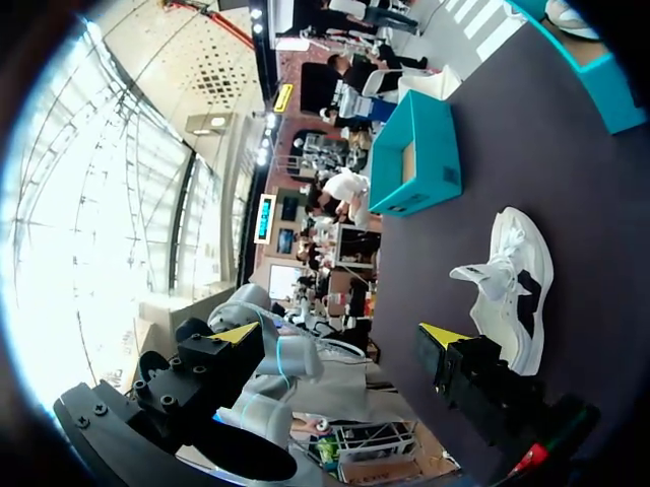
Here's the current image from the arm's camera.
the spot at (277, 237) vs the spot at (192, 282) farther: spot at (277, 237)
the white shoe near (517, 285) vs the spot at (501, 158) farther: spot at (501, 158)
the spot at (209, 275) vs the spot at (460, 101) farther: spot at (209, 275)
the spot at (419, 384) vs the spot at (190, 138) farther: spot at (190, 138)
